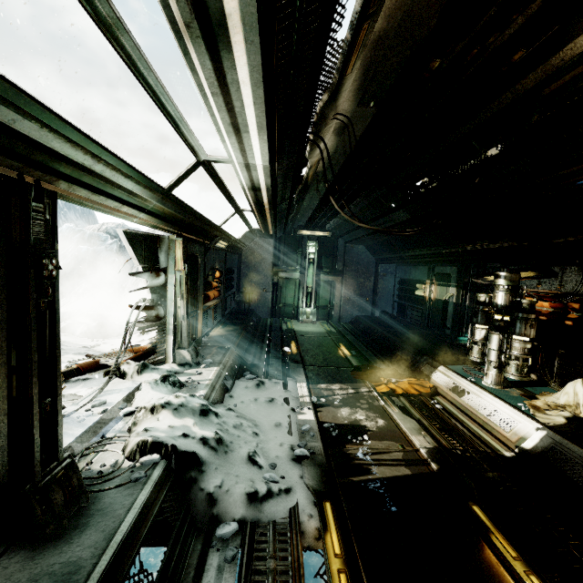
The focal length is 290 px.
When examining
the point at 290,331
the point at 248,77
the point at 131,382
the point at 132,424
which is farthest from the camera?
the point at 290,331

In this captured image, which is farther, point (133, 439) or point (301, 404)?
point (301, 404)

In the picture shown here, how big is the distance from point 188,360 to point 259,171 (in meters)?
4.04

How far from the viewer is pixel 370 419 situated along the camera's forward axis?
17.4 ft

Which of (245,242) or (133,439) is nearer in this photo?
(133,439)

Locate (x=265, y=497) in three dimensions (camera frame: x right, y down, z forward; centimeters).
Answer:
(-29, 227, 321)

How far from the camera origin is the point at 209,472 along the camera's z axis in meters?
3.32

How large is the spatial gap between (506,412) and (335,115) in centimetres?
566

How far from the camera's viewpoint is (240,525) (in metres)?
2.96

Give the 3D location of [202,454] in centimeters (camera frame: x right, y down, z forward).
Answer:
(-105, 193, 346)

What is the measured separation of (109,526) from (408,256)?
11100 mm

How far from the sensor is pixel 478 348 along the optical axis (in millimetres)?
6582

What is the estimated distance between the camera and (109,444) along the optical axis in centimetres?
342

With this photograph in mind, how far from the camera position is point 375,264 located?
49.4ft

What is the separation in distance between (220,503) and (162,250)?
463 cm

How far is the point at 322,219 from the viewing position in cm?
1190

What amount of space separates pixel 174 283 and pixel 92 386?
236 centimetres

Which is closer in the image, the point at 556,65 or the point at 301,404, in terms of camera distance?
the point at 556,65

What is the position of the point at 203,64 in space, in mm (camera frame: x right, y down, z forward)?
(-624, -1614, 2070)

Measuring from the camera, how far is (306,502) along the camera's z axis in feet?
10.9

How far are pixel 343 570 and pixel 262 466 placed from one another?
4.57 ft

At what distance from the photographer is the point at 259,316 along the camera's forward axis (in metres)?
14.7

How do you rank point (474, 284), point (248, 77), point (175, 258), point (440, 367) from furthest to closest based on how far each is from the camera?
1. point (474, 284)
2. point (440, 367)
3. point (175, 258)
4. point (248, 77)
